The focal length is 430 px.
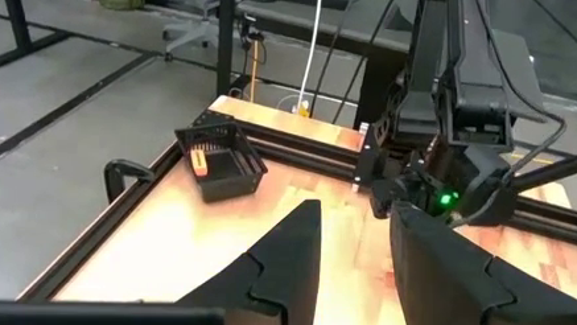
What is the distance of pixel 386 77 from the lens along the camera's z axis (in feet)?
3.33

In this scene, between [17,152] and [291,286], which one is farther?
[17,152]

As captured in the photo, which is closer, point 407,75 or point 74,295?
point 74,295

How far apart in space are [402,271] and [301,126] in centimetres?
81.1

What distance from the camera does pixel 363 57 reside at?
40.24 inches

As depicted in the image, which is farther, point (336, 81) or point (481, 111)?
point (336, 81)

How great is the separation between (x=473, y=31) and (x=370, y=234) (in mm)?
341

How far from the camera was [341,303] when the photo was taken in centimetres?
56.9

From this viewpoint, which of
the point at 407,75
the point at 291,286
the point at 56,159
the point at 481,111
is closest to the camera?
the point at 291,286

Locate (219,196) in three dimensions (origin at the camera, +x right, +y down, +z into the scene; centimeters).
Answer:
(-10.8, 5.3, 69.3)

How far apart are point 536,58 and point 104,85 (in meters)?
3.35

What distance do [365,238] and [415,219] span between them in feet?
1.95

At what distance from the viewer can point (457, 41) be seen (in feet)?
1.62

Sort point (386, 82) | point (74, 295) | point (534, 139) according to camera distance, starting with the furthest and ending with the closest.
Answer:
point (534, 139) → point (386, 82) → point (74, 295)

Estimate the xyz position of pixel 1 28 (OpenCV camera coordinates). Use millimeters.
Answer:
(-2062, -970, 3147)

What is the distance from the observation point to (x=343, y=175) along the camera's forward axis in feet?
2.56

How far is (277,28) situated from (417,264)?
1.05m

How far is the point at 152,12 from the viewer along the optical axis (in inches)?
148.81

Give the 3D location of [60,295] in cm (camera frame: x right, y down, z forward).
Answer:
(-27.3, 15.9, 53.3)

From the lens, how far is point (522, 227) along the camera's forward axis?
0.72 metres

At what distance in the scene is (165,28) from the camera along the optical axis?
11.199ft

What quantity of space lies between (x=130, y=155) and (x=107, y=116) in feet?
1.30

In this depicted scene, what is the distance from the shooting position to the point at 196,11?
3.70m
